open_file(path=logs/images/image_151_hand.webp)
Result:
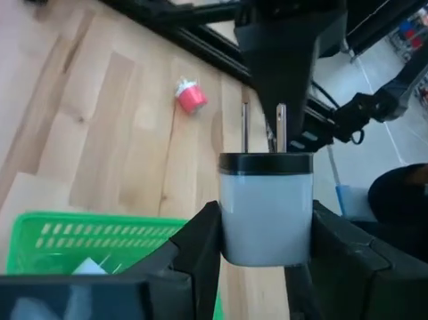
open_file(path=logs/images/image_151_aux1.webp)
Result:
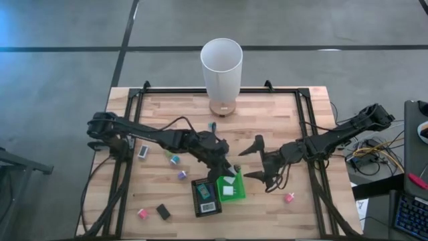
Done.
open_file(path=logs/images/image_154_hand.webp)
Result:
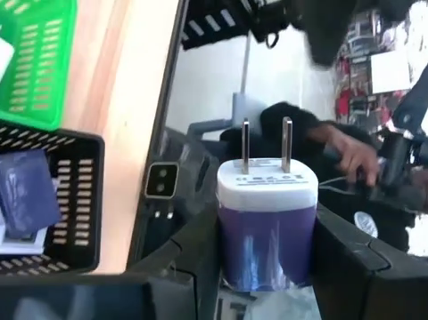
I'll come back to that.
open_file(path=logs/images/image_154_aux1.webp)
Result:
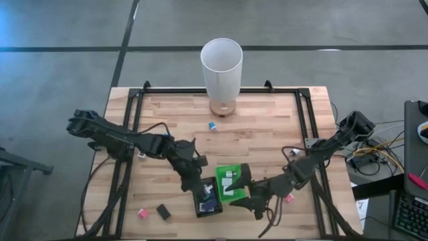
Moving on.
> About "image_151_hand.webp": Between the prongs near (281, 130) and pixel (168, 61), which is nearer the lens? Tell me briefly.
The prongs near (281, 130) sits closer.
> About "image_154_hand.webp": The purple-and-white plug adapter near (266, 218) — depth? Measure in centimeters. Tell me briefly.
It's about 7.9 cm away.
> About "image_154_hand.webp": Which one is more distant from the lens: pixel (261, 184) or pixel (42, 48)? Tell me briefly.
The farther one is pixel (42, 48).
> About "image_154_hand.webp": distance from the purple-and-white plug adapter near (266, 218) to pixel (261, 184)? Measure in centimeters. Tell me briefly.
It's about 0.9 cm.
